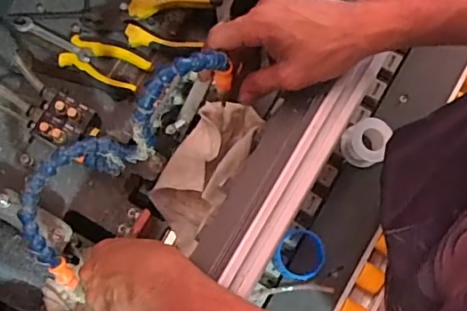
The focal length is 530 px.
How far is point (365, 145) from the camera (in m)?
0.551
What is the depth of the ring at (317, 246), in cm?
54.5
